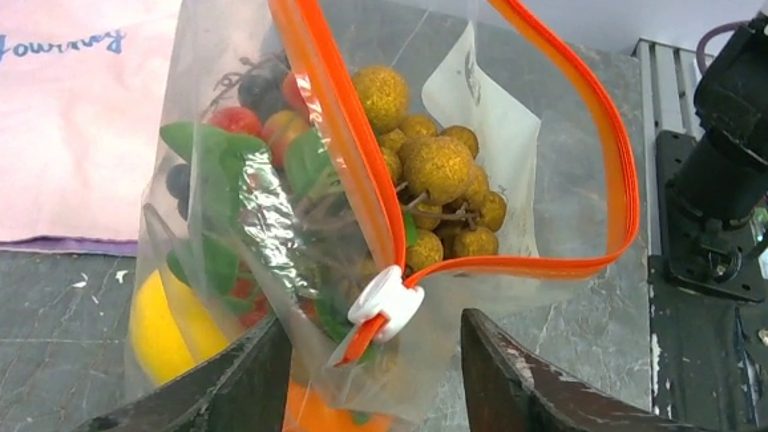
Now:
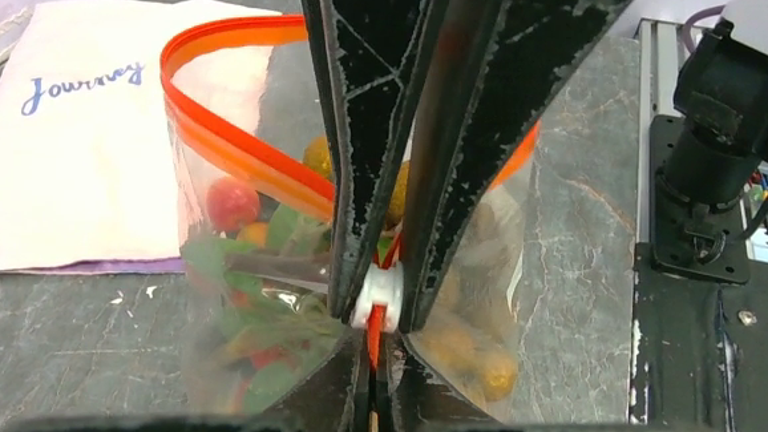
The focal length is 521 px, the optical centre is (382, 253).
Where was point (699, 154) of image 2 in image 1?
[718, 167]
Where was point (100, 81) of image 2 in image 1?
[74, 46]
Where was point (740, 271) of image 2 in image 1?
[756, 290]
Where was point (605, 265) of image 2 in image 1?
[619, 276]
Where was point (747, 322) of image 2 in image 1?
[767, 341]
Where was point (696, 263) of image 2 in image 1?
[712, 280]
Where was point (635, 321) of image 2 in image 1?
[653, 335]
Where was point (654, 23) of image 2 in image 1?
[652, 44]
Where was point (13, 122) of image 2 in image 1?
out of view
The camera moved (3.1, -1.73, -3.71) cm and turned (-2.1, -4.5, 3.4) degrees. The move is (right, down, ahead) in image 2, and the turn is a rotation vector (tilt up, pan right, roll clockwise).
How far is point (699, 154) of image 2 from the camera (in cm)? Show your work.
Match in image 1: (718, 167)
Lens distortion: small
Without the rotation = (718, 167) rotated by (2.1, 4.5, -3.4) degrees = (775, 119)
Shift in x = 775 - 699 = 76 px
Pixels from centre = 775 - 382 = 393 px
Depth = (focal length · move right - pixels from centre · move ahead) / shift = (521 · 3.1 - 393 · (-3.71)) / 76 = (1615.1 - (-1458.03)) / 76 = 3073.13 / 76 = 40.4 cm
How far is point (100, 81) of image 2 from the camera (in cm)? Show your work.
Match in image 1: (74, 46)
Lens distortion: small
Without the rotation = (74, 46) rotated by (2.1, 4.5, -3.4) degrees = (111, 50)
Shift in y = 50 - 81 = -31 px
Pixels from centre = 50 - 253 = -203 px
Depth = (focal length · move down - pixels from centre · move ahead) / shift = (521 · (-1.73) - (-203) · (-3.71)) / (-31) = (-901.33 - 753.13) / (-31) = -1654.46 / (-31) = 53.4 cm
